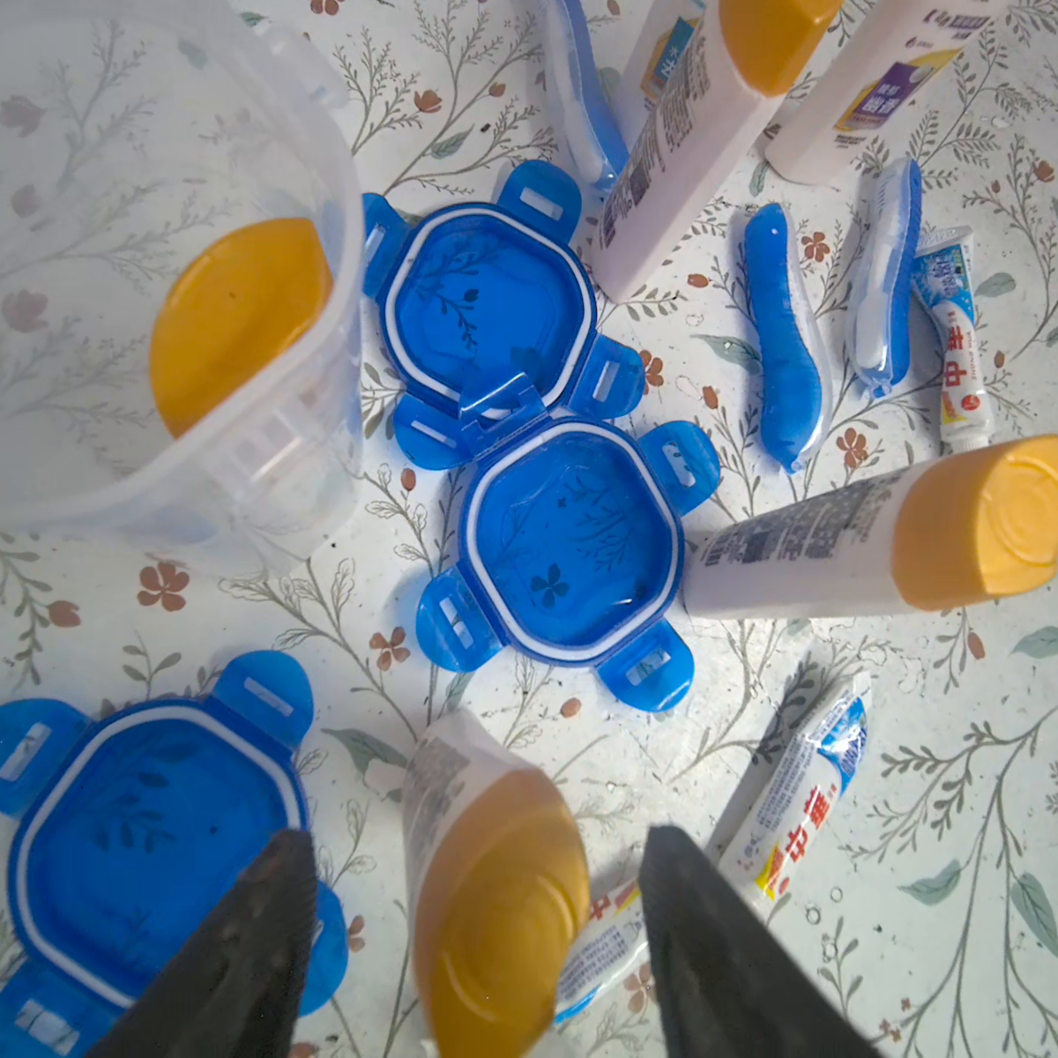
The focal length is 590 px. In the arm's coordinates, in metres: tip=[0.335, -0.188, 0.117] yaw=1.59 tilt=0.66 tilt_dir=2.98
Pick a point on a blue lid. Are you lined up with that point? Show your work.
Blue lid: pixel (150, 826)
Going straight down, the gripper lands at: (453, 742)
Gap right in the image ≈ -0.095 m
Gap up in the image ≈ -0.021 m
Image right, in the arm's axes = (cos(yaw), sin(yaw)) = (cos(1.59), sin(1.59)) = (-0.019, 1.000)
Image up, in the arm's axes = (-sin(yaw), cos(yaw)) = (-1.000, -0.019)
Move = gap right · image right + gap up · image up = -0.095 · (-0.019, 1.000) + (-0.021) · (-1.000, -0.019) = (0.023, -0.095) m
Target = tip + move = (0.335, -0.188) + (0.023, -0.095) = (0.358, -0.283) m
Distance to move = √(0.023² + (-0.095)²) = 0.098 m
Lined up (within 0.02 m)? 0.098 ≥ 0.02, so no
